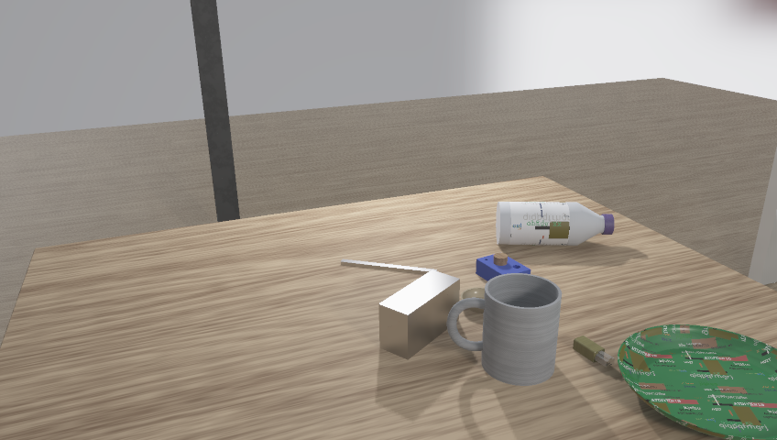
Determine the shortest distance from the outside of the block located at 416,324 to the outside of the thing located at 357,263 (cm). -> 9.4
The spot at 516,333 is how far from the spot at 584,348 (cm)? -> 10.6
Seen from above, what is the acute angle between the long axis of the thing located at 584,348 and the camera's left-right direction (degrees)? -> 61
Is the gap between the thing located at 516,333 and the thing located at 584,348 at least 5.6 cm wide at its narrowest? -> No.
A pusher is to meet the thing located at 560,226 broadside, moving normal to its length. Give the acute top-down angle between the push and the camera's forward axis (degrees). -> 4
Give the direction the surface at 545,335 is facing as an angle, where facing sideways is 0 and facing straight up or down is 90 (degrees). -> 0
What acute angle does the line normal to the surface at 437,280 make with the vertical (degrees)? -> 0
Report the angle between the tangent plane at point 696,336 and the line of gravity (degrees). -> 51
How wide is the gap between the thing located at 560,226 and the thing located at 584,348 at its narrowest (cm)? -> 24.2
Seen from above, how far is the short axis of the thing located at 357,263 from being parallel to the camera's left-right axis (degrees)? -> 74
